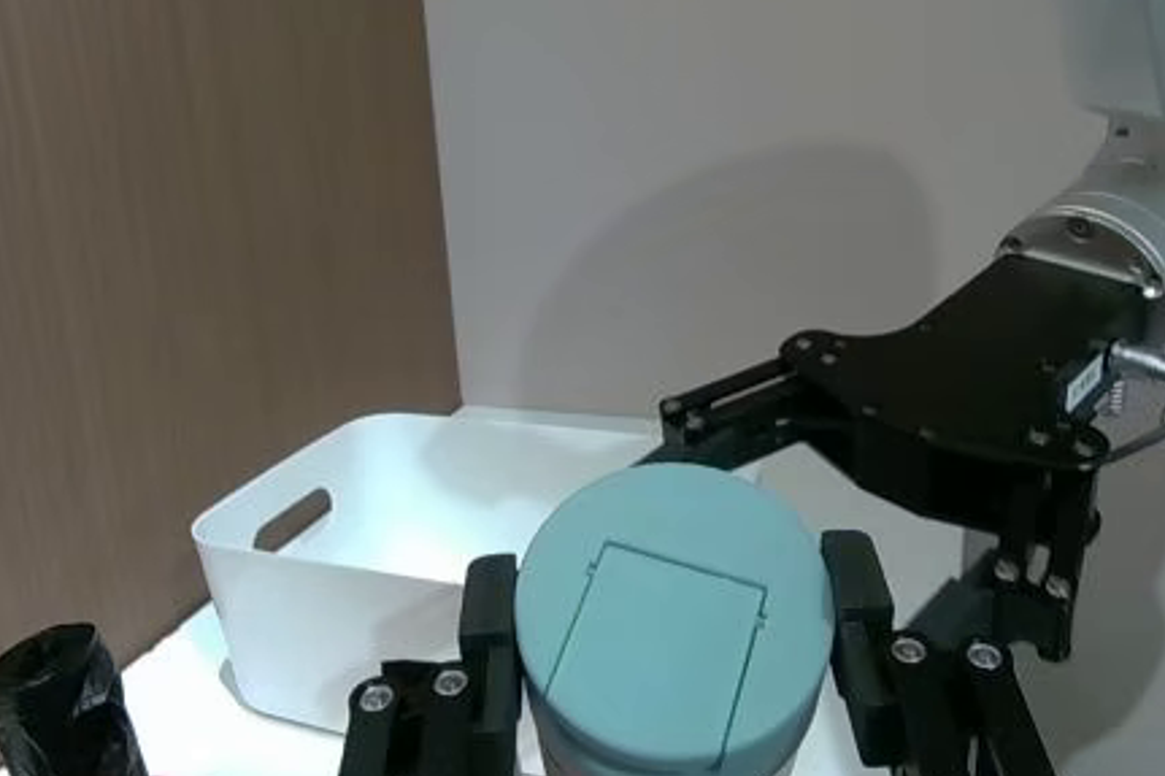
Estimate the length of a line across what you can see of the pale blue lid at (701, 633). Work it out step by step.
Actual span ≈ 4.8 cm
Opposite edges: (521, 656), (832, 617)
Apparent span = sqrt((832 - 521)^2 + (656 - 617)^2) = 313 px
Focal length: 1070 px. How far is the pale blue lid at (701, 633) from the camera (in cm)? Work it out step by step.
Depth = focal length * actual span / apparent span = 1070 * 4.8 / 313 = 16.4 cm
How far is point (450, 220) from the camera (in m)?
1.027
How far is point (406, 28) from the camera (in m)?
0.961
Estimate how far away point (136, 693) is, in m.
0.634
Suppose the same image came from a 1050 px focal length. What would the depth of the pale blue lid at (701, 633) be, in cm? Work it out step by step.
Depth = focal length * actual span / apparent span = 1050 * 4.8 / 313 = 16.1 cm
